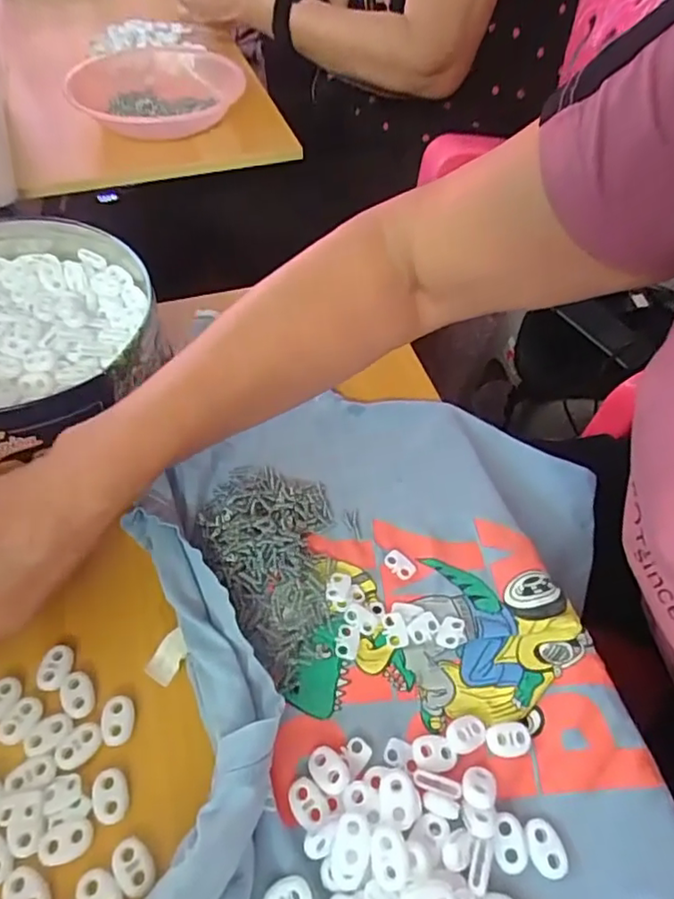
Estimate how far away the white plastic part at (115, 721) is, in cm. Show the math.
Opposite edges: (117, 695), (117, 746)
True span ≈ 2.5 cm
Span in the image = 746 - 695 = 51 px
Focal length ≈ 590 px
Distance = focal length × true span / span in the image = 590 × 2.5 / 51 = 28.9 cm
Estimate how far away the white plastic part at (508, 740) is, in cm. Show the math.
Opposite edges: (485, 740), (531, 740)
True span ≈ 2.2 cm
Span in the image = 531 - 485 = 46 px
Distance = focal length × true span / span in the image = 590 × 2.2 / 46 = 28.2 cm
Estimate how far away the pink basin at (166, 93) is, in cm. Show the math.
Opposite edges: (65, 93), (246, 85)
True span ≈ 21.2 cm
Span in the image = √((246 - 65)² + (93 - 85)²) = 181 px
Distance = focal length × true span / span in the image = 590 × 21.2 / 181 = 69.1 cm
